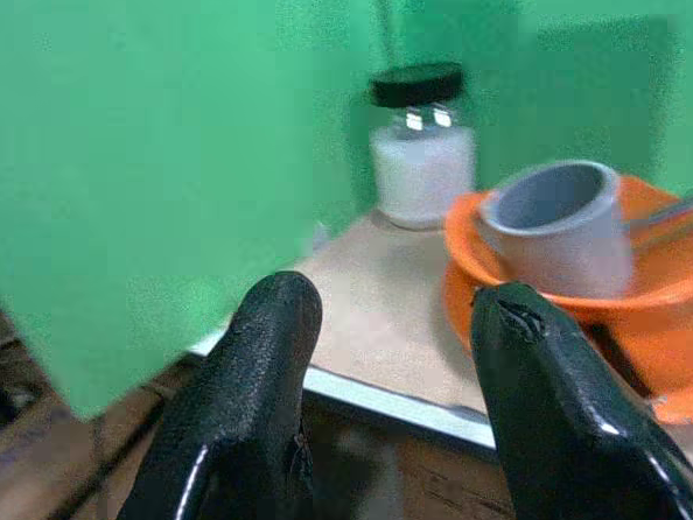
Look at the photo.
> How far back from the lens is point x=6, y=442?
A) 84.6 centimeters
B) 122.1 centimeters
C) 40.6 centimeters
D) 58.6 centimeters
D) 58.6 centimeters
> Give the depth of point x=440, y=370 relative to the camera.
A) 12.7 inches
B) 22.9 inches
A) 12.7 inches
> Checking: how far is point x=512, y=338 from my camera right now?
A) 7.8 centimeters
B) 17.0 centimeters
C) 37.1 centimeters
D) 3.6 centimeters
A) 7.8 centimeters
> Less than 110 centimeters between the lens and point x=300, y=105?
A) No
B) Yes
B) Yes
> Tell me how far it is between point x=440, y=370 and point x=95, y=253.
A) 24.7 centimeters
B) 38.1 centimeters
A) 24.7 centimeters
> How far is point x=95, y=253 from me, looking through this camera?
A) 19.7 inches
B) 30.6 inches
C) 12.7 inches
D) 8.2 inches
C) 12.7 inches
